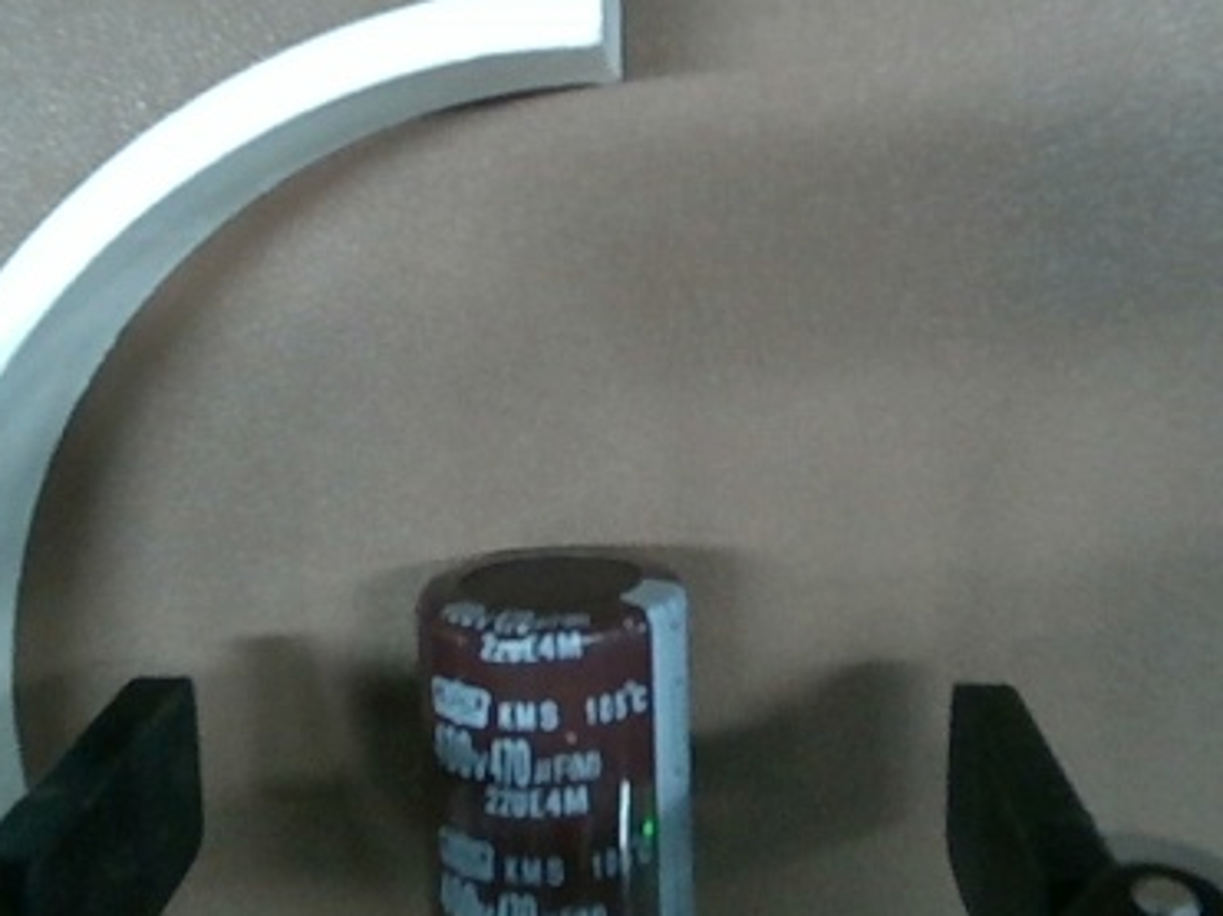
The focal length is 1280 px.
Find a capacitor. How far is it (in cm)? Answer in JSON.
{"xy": [552, 654], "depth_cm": 13.0}
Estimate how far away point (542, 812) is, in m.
0.131
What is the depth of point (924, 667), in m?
0.158
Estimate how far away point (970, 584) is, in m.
0.158
